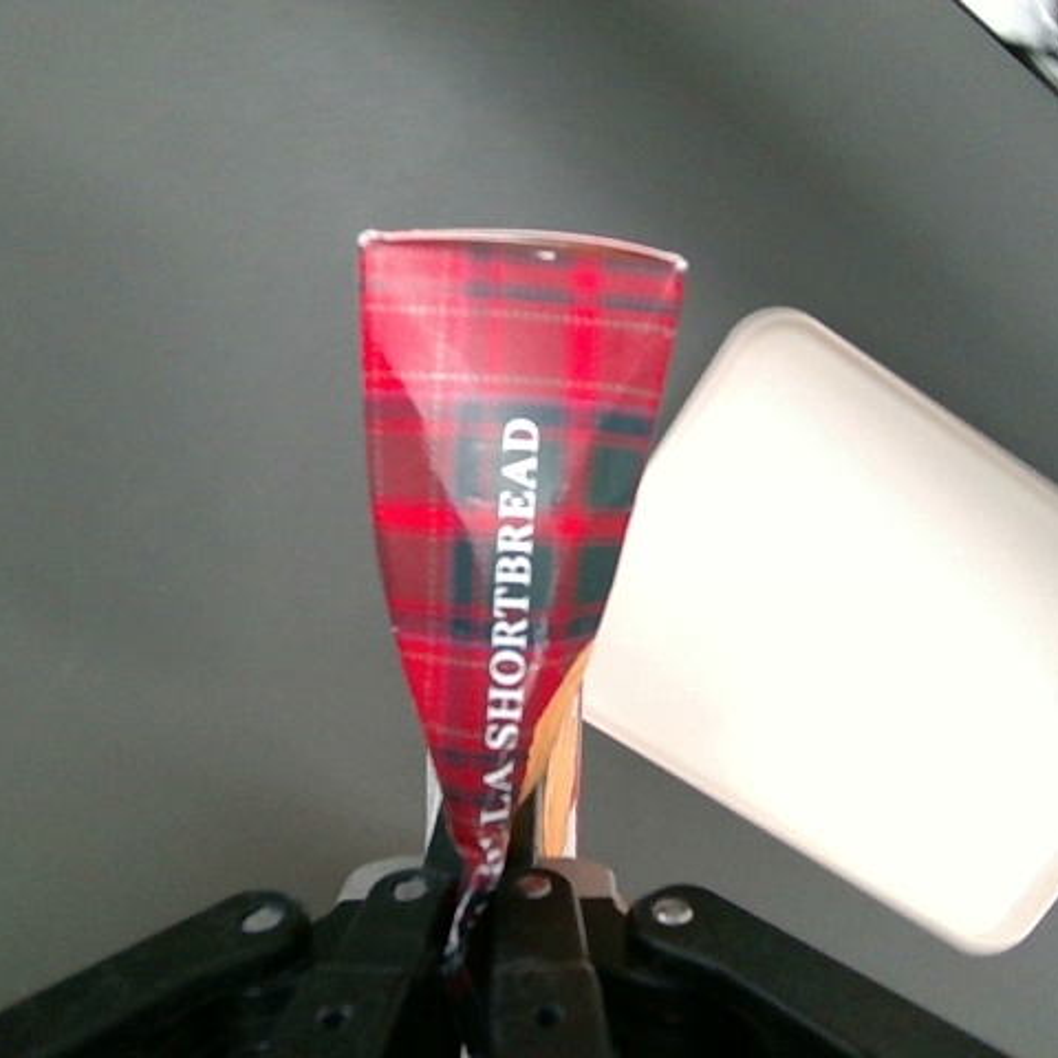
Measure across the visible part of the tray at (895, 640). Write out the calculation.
True span ~ 27.0 cm
Opposite edges: (760, 827), (1013, 458)
Apparent span = sqrt((1013 - 760)**2 + (827 - 458)**2) = 447 px
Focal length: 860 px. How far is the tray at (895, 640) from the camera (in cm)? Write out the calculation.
Depth = focal length * true span / apparent span = 860 * 27.0 / 447 = 51.9 cm
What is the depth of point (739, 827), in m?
0.53
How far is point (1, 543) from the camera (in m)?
0.49
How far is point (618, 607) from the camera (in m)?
0.51
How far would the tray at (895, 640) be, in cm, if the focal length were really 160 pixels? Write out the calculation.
Depth = focal length * true span / apparent span = 160 * 27.0 / 447 = 9.7 cm
